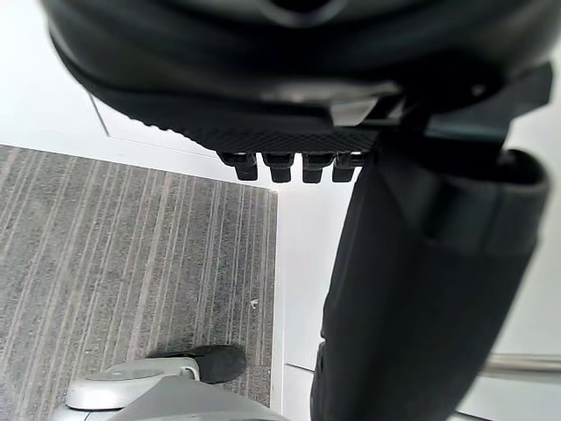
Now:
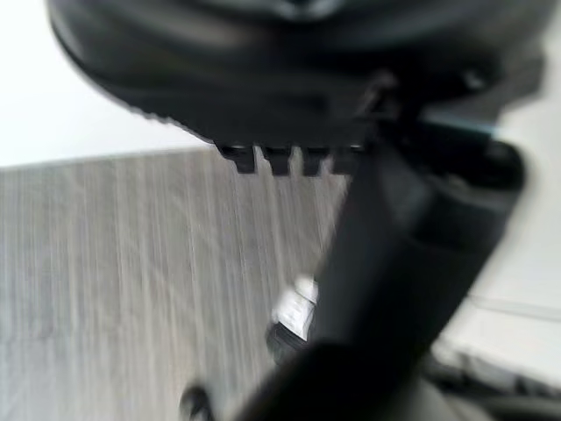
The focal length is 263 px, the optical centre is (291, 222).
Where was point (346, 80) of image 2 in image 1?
on the gripper
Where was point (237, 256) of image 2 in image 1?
[91, 282]
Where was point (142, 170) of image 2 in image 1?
[11, 162]
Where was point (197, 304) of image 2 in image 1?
[14, 333]
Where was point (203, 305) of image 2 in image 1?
[22, 336]
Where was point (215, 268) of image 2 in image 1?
[55, 291]
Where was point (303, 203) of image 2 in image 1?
[192, 237]
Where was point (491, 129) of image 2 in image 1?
moved
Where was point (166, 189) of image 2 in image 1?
[31, 188]
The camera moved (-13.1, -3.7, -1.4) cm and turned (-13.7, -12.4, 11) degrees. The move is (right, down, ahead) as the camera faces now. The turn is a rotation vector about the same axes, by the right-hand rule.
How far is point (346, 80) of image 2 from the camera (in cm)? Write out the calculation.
Same point in image 1: it moves with the camera, so can't triangulate
Estimated depth ≈ 4.5 cm
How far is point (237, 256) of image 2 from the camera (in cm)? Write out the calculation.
Same point in image 1: (91, 282)
Lens distortion: small
Without the rotation = (91, 282) rotated by (13.7, 12.4, -11) degrees = (181, 241)
Disparity in x = 181 - 237 = -56 px
Pixels from centre = 181 - 291 = -110 px
Depth = (focal length × move right - pixels from centre × move ahead) / disparity = (263 × (-13.1) - (-110) × (-1.4)) / (-56) = (-3445.3 - 154) / (-56) = -3599.3 / (-56) = 64.3 cm
